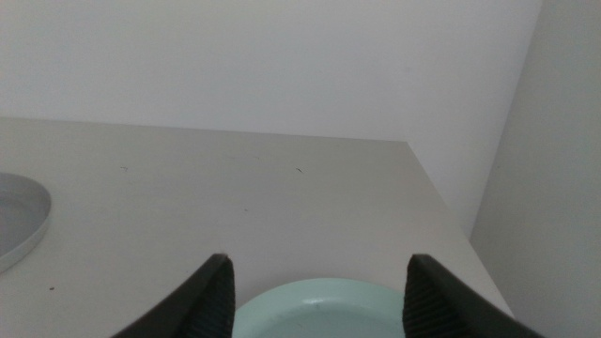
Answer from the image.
Q1. Would pixel (426, 188) be more than 70 cm from the camera in this shot?
A1. no

Q2. At what distance from the camera does pixel (272, 288) appear? (in centimeters) Roughly is fine.
A2. ~32 cm

Q3. Is pixel (510, 104) or is pixel (159, 251) the farther one from the camera?
A3. pixel (510, 104)

Q4. What is the depth value of pixel (250, 205)? (in centimeters) Roughly is fine.
A4. ~46 cm

Q5. What depth would a depth sensor at the camera report for pixel (127, 231)? (in centimeters) Roughly is fine.
A5. ~41 cm

